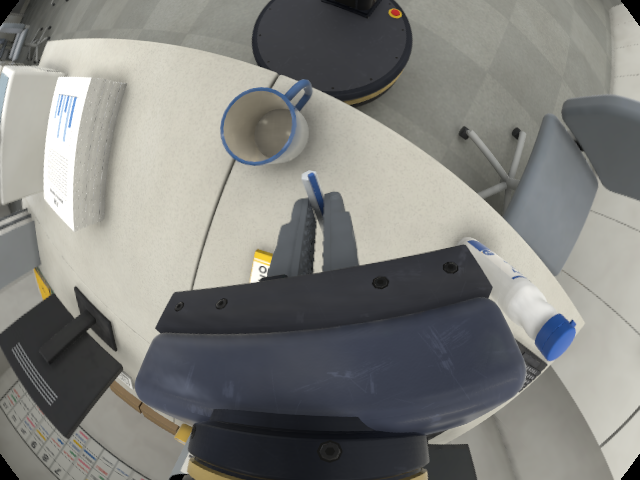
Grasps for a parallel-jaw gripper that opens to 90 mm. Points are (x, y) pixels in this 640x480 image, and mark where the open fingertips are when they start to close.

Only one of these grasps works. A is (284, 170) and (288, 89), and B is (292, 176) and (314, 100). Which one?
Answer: A

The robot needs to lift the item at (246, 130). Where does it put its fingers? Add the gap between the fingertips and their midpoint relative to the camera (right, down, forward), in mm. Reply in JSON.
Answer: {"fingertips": [[282, 101], [285, 166]], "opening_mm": 90, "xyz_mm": [-48, -139, 280]}

